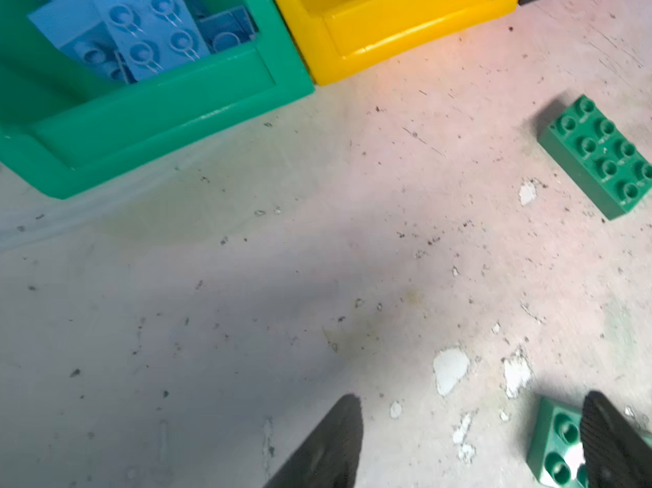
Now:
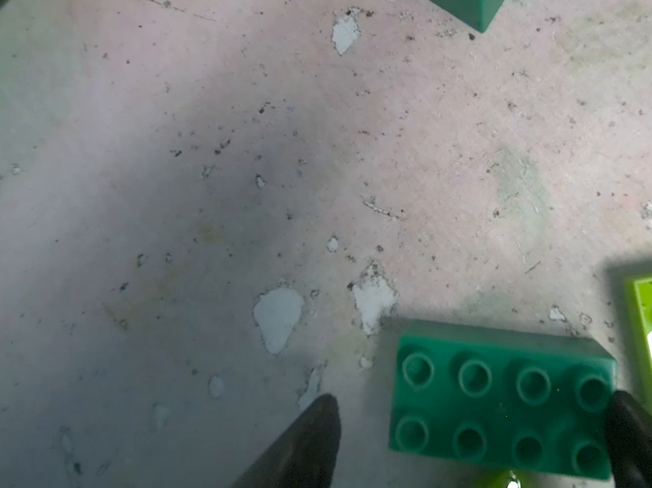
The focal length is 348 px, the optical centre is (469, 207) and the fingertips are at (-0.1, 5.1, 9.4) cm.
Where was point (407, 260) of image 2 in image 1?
[542, 352]
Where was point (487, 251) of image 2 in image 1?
[593, 359]
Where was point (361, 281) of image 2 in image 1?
[511, 358]
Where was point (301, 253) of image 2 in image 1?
[474, 328]
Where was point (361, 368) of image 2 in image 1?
[501, 420]
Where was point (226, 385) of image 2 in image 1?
[402, 410]
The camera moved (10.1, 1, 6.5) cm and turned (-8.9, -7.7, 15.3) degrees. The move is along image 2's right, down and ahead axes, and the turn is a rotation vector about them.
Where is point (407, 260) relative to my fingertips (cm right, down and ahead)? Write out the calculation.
In image 1: (542, 352)
Lens distortion: small
Without the rotation = (542, 352) rotated by (8.9, 7.7, -15.3) degrees = (617, 267)
Parallax in x = 617 - 407 = 210 px
Pixels from centre = 617 - 469 = 148 px
Depth = (focal length * move right - pixels from centre * move ahead) / parallax = (348 * 10.1 - 148 * 6.5) / 210 = (3514.8 - 962) / 210 = 2552.8 / 210 = 12.2 cm
Right of the camera ≈ -2.2 cm
Down from the camera ≈ 1.7 cm
From the fingertips = (right, down, depth) - fingertips = (-2.2, 1.7, 12.2) - (-0.1, 5.1, 9.4) = (-2.1, -3.4, 2.8) cm
Would the fingertips close on that exact spot? no
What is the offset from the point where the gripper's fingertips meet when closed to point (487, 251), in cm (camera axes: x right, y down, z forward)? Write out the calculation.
In image 1: (593, 359)
Lens distortion: small
Without the rotation = (593, 359) rotated by (8.9, 7.7, -15.3) degrees = (671, 262)
Parallax in x = 671 - 487 = 184 px
Pixels from centre = 671 - 469 = 202 px
Depth = (focal length * move right - pixels from centre * move ahead) / parallax = (348 * 10.1 - 202 * 6.5) / 184 = (3514.8 - 1313) / 184 = 2201.8 / 184 = 12.0 cm
Right of the camera = (x - centre x) * depth / focal length = (487 - 469) * 12.0 / 348 = 0.6 cm
Down from the camera = (y - centre y) * depth / focal length = (251 - 207) * 12.0 / 348 = 1.5 cm
From the fingertips = (right, down, depth) - fingertips = (0.6, 1.5, 12.0) - (-0.1, 5.1, 9.4) = (0.7, -3.6, 2.6) cm
Would the fingertips close on that exact spot? no
